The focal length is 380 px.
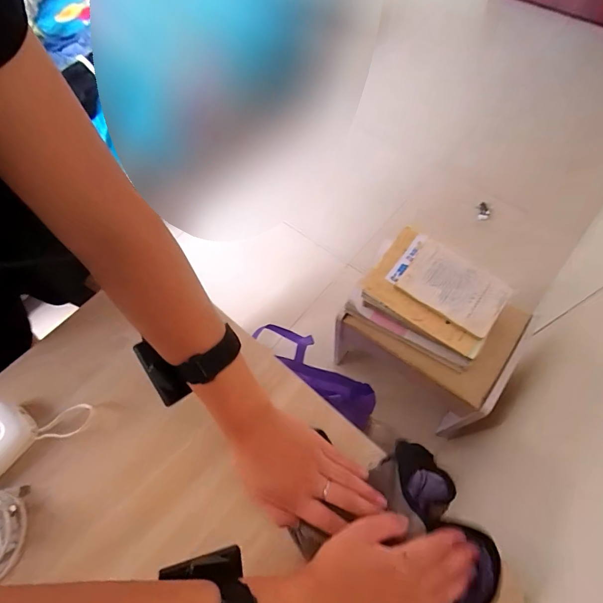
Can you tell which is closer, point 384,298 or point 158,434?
point 158,434

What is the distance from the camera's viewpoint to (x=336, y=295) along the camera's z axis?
4.638 feet

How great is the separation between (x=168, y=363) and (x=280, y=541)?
0.22 meters

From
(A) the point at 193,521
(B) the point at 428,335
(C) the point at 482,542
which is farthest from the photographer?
(B) the point at 428,335

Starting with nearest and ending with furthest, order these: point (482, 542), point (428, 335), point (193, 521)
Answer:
point (482, 542)
point (193, 521)
point (428, 335)

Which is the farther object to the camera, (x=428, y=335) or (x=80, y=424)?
(x=428, y=335)

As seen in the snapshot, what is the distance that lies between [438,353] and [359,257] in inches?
25.08

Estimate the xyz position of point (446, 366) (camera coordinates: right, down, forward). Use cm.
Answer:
(31.8, 14.3, 84.0)

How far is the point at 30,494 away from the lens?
42.4 cm

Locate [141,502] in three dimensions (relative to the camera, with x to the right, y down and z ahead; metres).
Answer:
(-0.177, 0.222, 0.423)

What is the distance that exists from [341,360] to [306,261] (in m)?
0.40

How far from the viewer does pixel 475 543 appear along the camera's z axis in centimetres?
37.2

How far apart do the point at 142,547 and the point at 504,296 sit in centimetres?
75.4

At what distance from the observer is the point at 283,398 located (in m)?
0.44

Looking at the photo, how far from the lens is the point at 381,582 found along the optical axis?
326 millimetres

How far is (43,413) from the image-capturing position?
1.530 ft

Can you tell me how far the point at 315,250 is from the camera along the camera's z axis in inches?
57.34

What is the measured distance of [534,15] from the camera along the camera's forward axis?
163.0cm

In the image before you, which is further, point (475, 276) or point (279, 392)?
point (475, 276)

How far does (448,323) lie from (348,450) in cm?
45.4

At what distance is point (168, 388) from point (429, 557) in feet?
0.93

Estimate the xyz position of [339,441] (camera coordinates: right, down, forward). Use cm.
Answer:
(4.2, 15.7, 42.9)

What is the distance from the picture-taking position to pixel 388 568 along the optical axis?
331mm
